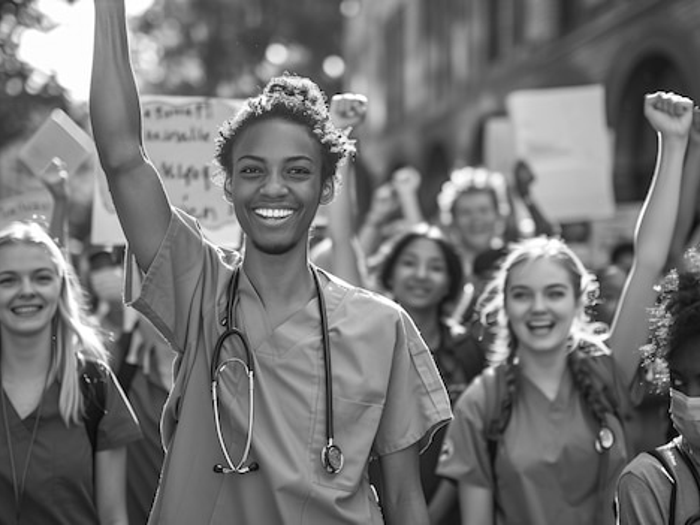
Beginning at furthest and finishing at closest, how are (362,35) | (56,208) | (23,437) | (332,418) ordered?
(362,35), (56,208), (23,437), (332,418)

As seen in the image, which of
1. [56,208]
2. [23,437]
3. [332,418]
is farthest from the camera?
[56,208]

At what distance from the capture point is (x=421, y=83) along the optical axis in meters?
32.1

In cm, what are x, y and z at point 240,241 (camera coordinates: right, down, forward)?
(-48, -9, 505)

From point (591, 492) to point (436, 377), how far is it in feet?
4.23

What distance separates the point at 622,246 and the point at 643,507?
4712 mm

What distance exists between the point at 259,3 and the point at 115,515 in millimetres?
24625

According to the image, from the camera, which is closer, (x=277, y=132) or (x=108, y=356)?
(x=277, y=132)

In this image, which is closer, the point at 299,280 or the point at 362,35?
the point at 299,280

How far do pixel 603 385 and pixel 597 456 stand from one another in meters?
0.27

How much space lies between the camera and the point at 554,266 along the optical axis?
4.22m

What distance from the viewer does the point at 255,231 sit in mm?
2655

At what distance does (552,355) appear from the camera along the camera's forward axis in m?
4.12

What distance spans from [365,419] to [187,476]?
0.42 meters

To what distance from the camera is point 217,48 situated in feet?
91.4

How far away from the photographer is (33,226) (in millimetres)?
3930

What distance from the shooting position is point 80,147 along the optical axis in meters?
5.41

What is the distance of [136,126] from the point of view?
2.59 m

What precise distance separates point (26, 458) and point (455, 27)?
80.1 ft

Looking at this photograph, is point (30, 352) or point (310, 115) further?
point (30, 352)

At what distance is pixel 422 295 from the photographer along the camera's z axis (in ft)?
16.8

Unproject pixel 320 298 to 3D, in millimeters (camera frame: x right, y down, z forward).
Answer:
(-69, 84, 2704)

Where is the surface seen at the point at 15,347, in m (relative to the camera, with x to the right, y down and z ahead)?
(-1.08, 0.28, 3.71)
